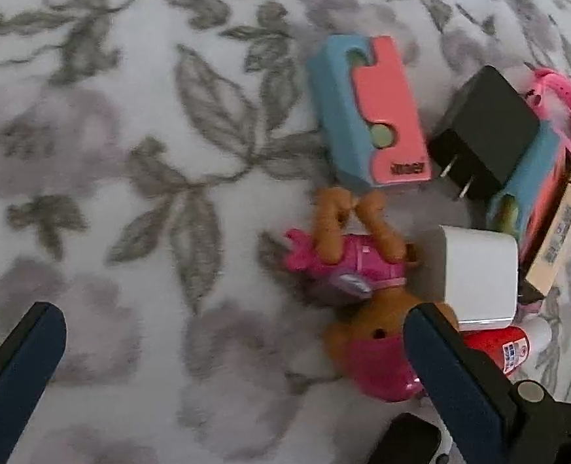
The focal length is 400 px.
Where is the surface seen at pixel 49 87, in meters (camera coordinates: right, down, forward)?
(-0.102, -0.062, 0.145)

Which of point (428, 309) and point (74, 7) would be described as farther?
point (74, 7)

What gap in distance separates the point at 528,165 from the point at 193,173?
152 mm

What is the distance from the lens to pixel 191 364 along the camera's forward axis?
0.471 ft

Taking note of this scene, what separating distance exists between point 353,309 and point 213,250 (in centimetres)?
6.1

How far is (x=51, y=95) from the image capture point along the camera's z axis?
0.474ft

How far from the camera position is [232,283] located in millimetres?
153

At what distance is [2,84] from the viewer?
5.47 inches

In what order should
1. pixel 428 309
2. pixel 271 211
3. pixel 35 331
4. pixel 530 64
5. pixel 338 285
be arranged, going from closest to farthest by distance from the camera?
1. pixel 35 331
2. pixel 428 309
3. pixel 338 285
4. pixel 271 211
5. pixel 530 64

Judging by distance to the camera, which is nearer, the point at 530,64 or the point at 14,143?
the point at 14,143

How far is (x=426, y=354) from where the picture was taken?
0.10m

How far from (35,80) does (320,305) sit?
0.514 ft

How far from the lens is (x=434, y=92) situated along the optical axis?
193mm

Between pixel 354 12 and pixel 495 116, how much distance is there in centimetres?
9.2

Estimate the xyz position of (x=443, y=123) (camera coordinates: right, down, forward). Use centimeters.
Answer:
(7.7, -5.0, 17.8)

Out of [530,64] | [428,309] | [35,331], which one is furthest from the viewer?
[530,64]

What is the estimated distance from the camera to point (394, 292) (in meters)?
0.14

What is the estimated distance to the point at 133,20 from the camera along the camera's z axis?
15.9 cm

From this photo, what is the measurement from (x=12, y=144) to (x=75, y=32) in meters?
0.06

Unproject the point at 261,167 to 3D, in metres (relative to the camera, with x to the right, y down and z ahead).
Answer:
(-0.009, -0.026, 0.163)

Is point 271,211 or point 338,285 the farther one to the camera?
point 271,211

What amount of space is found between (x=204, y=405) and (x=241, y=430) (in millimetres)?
18

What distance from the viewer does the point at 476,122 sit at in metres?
0.16
